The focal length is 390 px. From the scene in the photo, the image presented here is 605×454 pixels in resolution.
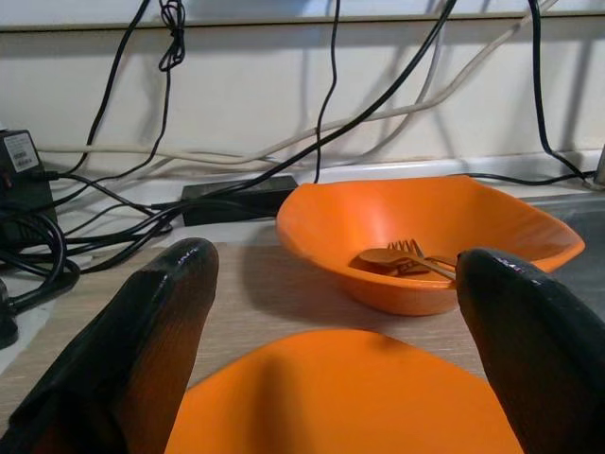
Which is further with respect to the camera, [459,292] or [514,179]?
[514,179]

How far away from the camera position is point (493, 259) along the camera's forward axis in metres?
0.085

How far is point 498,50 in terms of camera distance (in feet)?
1.478

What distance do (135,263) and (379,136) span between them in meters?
0.314

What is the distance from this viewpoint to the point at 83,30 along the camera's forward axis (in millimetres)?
385

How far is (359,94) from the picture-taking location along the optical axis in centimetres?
44.6

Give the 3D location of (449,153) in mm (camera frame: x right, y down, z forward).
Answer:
(186, -99, 500)

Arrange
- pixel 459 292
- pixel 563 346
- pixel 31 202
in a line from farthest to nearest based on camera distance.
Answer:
1. pixel 31 202
2. pixel 459 292
3. pixel 563 346

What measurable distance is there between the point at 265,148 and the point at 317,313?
260 mm

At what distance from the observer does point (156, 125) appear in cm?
43.4

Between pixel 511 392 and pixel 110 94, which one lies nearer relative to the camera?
pixel 511 392

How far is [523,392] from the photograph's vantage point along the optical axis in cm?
7.2

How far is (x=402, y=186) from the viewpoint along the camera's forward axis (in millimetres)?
346

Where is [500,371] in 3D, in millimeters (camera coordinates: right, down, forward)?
(41, 30, 81)

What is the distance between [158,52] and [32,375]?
1.076 ft

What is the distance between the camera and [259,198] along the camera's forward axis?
0.418 meters

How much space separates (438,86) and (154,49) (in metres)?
0.325

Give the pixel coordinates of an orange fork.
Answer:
[412, 250]
